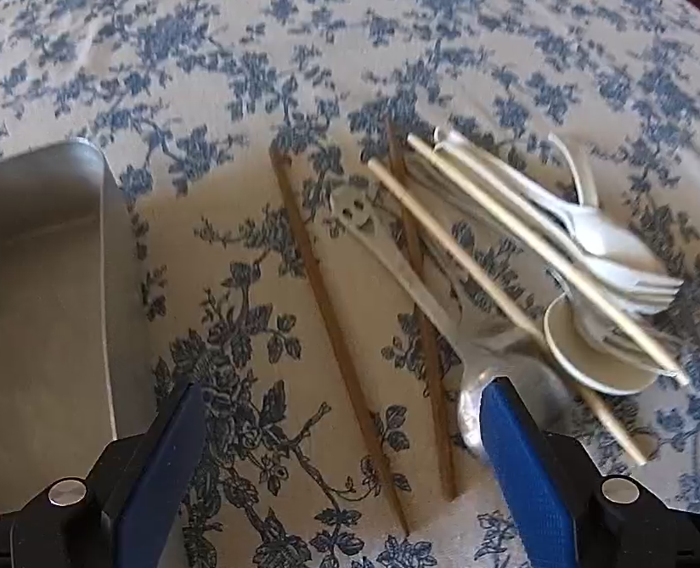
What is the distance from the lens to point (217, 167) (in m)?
0.279

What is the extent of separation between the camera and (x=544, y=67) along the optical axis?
33.9cm

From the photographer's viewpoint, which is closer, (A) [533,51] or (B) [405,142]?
(B) [405,142]

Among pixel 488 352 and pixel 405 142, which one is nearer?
pixel 488 352

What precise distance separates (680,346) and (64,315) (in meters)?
0.297

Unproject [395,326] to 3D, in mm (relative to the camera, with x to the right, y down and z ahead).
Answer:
(20, 18, 226)

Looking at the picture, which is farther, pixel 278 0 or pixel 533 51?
pixel 278 0

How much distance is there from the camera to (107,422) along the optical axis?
0.198 m

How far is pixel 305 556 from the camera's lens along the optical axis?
17.2cm

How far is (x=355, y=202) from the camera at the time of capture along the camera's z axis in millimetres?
264

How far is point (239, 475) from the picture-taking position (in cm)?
18.9

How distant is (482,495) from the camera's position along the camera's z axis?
18.4 centimetres

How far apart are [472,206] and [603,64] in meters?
0.204

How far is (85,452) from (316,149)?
0.649ft

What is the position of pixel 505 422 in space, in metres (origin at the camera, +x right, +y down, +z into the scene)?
(0.032, 0.029, 0.102)

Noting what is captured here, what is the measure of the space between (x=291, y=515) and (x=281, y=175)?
0.174 metres

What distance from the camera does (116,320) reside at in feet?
0.576

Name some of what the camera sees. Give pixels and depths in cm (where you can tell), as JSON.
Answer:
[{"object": "empty metal tray", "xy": [3, 341], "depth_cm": 21.5}, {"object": "metal spoon", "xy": [471, 390]}, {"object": "round white spoon", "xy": [585, 348], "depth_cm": 20.2}]
